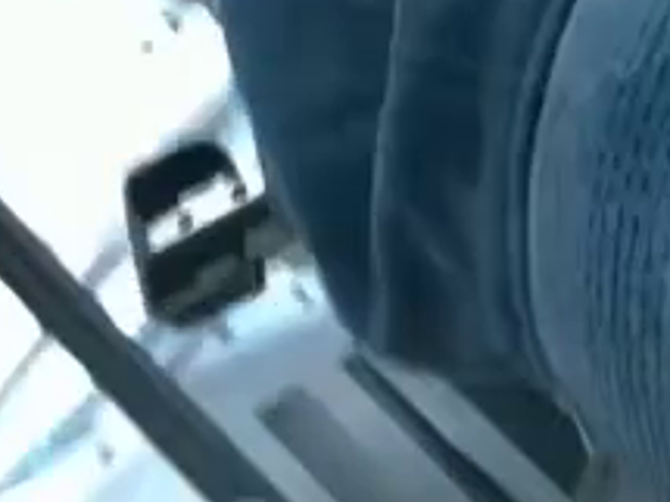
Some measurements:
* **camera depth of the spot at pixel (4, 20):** 139.6 in.
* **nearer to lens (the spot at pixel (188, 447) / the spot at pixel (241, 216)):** The spot at pixel (241, 216).
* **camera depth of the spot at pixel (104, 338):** 29.2 in.
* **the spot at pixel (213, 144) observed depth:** 13.0 in.
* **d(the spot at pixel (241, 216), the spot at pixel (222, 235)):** 0.3 in.
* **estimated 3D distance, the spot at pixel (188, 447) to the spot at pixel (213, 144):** 17.1 in.
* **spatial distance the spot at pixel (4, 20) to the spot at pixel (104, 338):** 120.4 in.
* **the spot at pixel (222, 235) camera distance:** 12.4 in.
